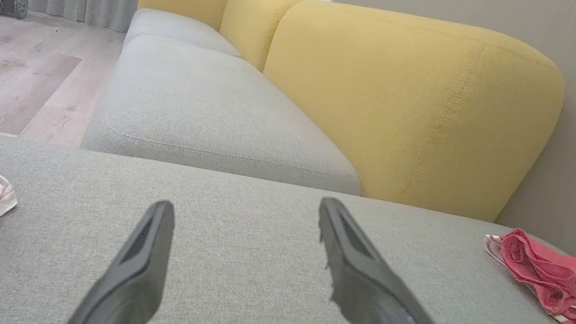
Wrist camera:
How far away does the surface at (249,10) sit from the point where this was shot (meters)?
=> 2.042 meters
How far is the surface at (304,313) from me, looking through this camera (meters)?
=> 0.293 meters
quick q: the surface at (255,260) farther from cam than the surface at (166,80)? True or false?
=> False
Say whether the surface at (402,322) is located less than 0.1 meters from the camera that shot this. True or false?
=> True
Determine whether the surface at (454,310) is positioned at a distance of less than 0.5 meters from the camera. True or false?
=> True
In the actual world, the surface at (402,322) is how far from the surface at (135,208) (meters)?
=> 0.321 meters
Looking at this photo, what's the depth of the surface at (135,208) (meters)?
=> 0.342 meters
